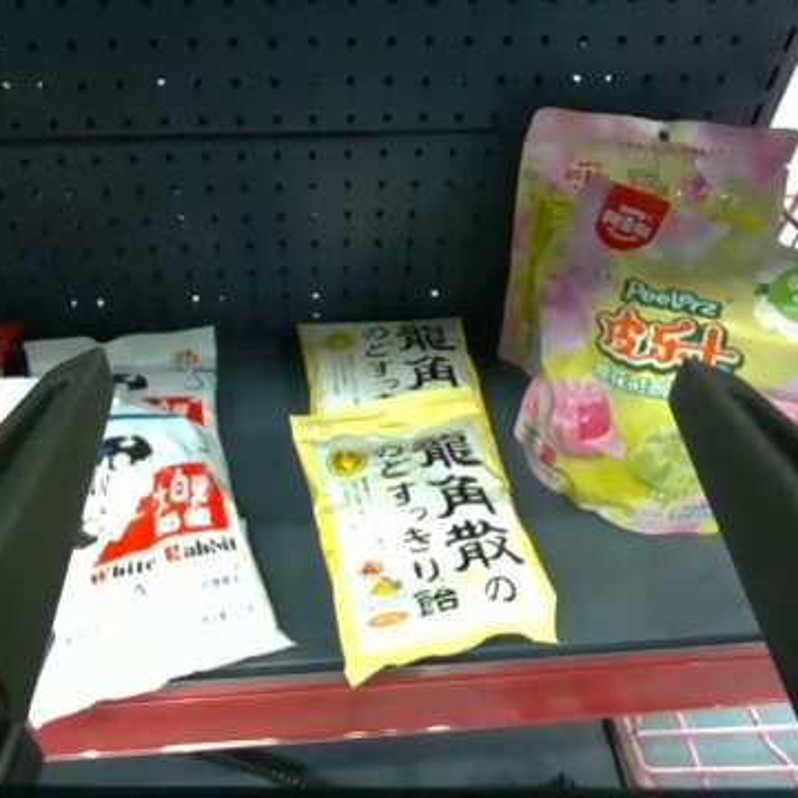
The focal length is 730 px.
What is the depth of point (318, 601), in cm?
36.8
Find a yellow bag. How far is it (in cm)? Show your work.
Location: (440, 579)
Endpoints: (325, 551), (514, 510)
Size in the image = sqrt((514 - 325)^2 + (551 - 510)^2) = 193 px
True size: about 10.3 cm
Distance = focal length * true size / size in the image = 730 * 10.3 / 193 = 39.0 cm
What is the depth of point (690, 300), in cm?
33.8
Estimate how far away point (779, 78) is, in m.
0.407
